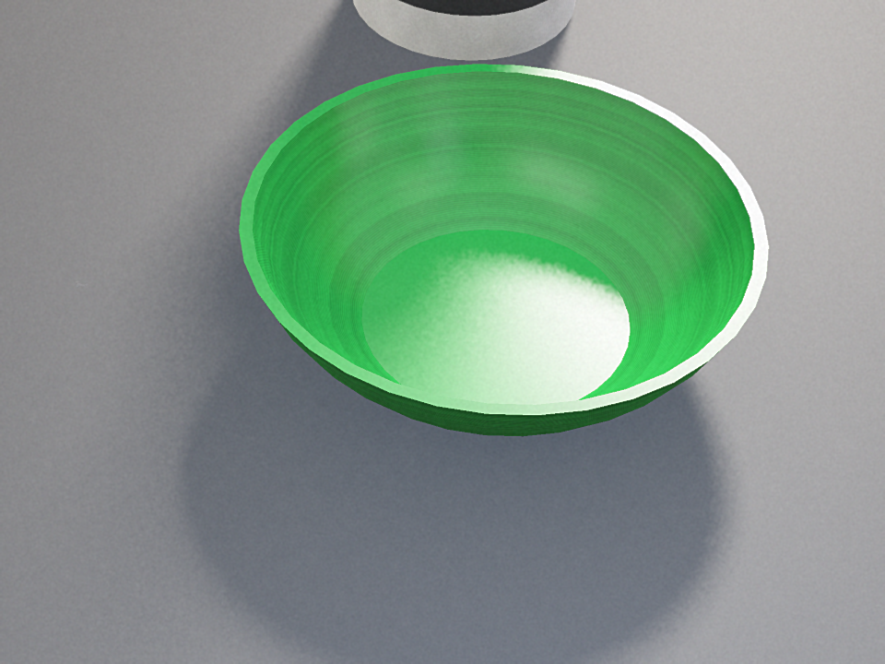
Give your best guess for how wide the bowl at pixel (502, 246) is. [centimeters] Answer in a sentence. -> The bowl at pixel (502, 246) has a width of 11.9 centimeters.
